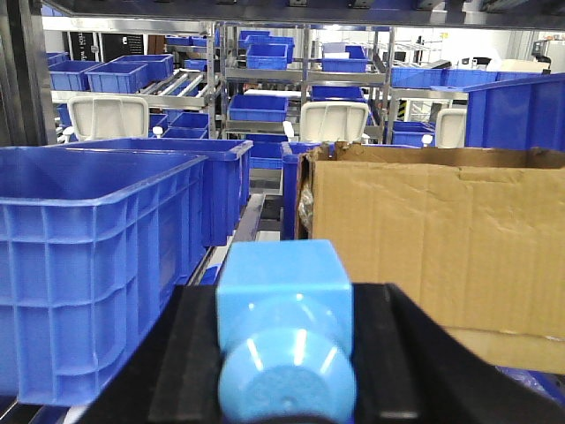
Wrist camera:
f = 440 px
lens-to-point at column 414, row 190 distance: 41.5 cm
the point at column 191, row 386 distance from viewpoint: 8.0 cm
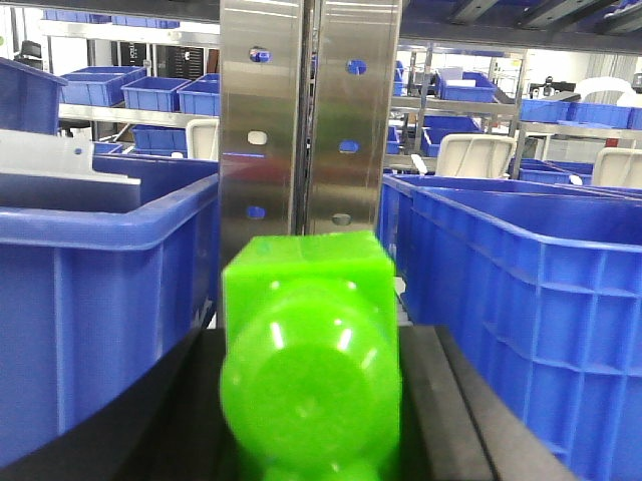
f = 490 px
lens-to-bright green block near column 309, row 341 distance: 7.7 cm
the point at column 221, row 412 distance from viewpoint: 8.6 cm
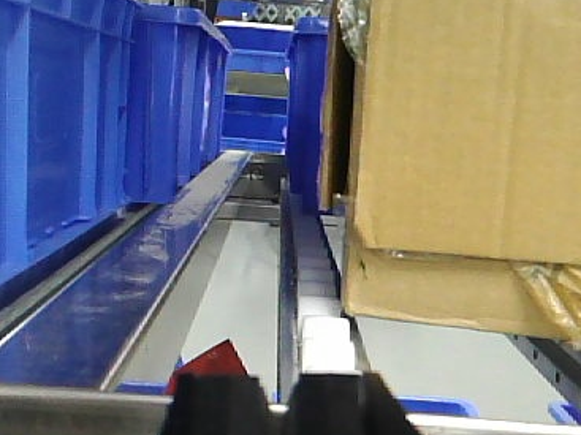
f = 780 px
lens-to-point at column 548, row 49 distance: 34.1 cm
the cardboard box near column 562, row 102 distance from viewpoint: 34.3 cm
